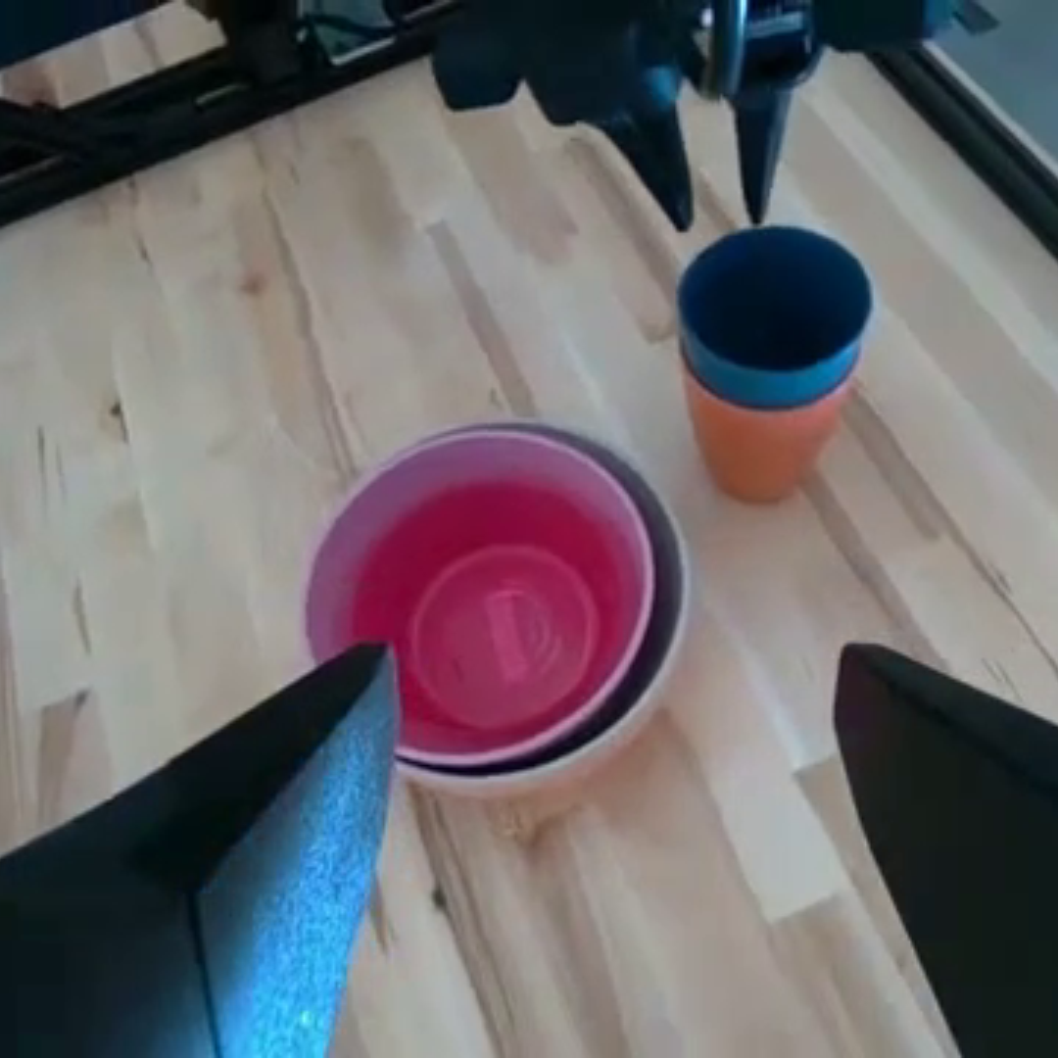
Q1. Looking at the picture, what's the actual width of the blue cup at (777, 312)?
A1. 7.7 cm

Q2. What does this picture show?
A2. A robot's gripper jaws frame a stack of nested bowls on a wooden table, with a blue cup stacked in an orange cup nearby and another dark gripper behind.

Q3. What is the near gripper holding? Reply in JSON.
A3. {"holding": null}

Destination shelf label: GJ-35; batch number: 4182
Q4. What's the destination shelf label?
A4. The destination shelf label is GJ-35.

